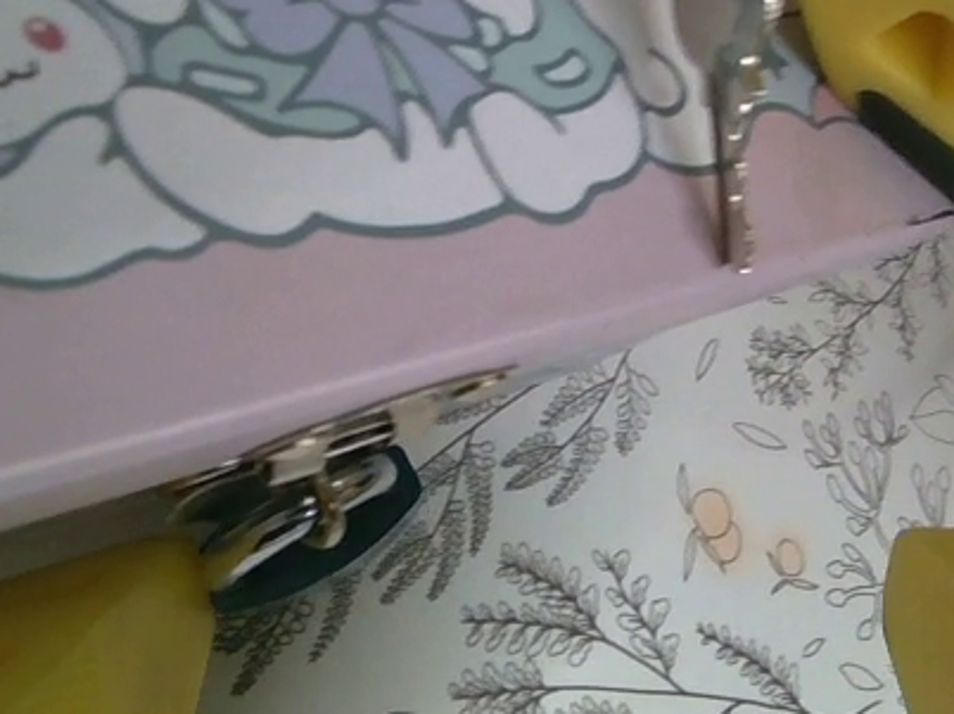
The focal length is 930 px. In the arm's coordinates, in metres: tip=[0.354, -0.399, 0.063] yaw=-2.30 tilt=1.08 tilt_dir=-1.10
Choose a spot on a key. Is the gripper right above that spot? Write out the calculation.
Key: at (732, 126)
Going straight down, the gripper lands at: (367, 621)
Offset right in the image ~ -0.004 m
Offset up in the image ~ 0.033 m
Image right, in the arm's axes = (cos(yaw), sin(yaw)) = (cos(-2.30), sin(-2.30)) = (-0.666, -0.746)
Image up, in the arm's axes = (-sin(yaw), cos(yaw)) = (0.746, -0.666)
Move = offset right * image right + offset up * image up = -0.004 * (-0.666, -0.746) + 0.033 * (0.746, -0.666) = (0.027, -0.019) m
Goal = tip + move = (0.354, -0.399) + (0.027, -0.019) = (0.381, -0.418) m
Distance to move = sqrt(0.027**2 + (-0.019)**2) = 0.033 m
Lined up (within 0.02 m)? 0.033 >= 0.02, so no
